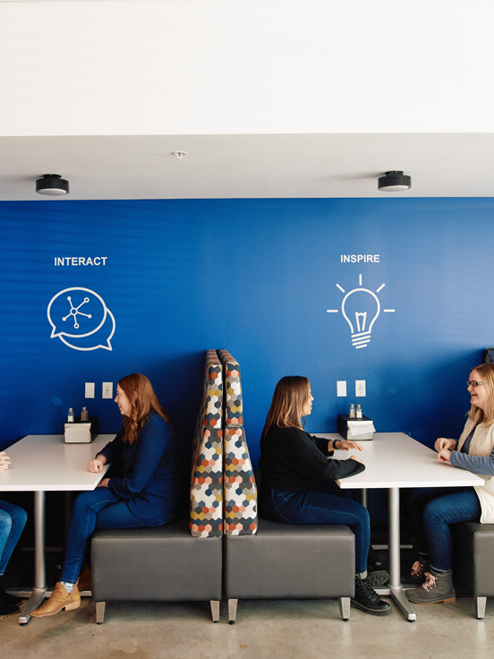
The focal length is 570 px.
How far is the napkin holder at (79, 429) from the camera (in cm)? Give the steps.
Endpoints: (64, 429), (98, 429)
Physical size ≈ 20.4 cm
Size in the image = 98 - 64 = 34 px
Depth = focal length * physical size / size in the image = 570 * 20.4 / 34 = 342.0 cm
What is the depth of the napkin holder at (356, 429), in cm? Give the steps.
Endpoints: (336, 427), (374, 428)
Physical size ≈ 23.3 cm
Size in the image = sqrt((374 - 336)^2 + (428 - 427)^2) = 38 px
Depth = focal length * physical size / size in the image = 570 * 23.3 / 38 = 349.5 cm
